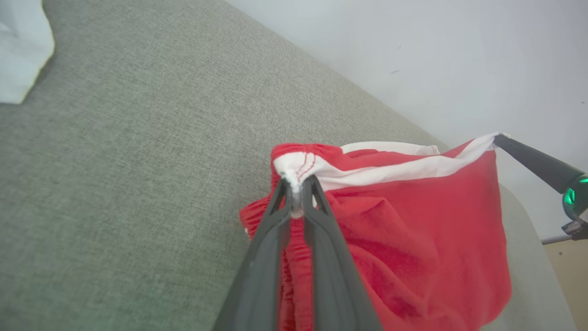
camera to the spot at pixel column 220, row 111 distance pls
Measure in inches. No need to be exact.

~6 in.

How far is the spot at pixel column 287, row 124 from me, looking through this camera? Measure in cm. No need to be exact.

~19 cm.

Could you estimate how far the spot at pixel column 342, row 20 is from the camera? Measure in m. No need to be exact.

~0.39 m.

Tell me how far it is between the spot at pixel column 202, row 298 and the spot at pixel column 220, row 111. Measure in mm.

~119 mm.

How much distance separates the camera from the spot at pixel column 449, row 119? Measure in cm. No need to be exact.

~52 cm.

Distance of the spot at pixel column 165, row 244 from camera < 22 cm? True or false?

True.

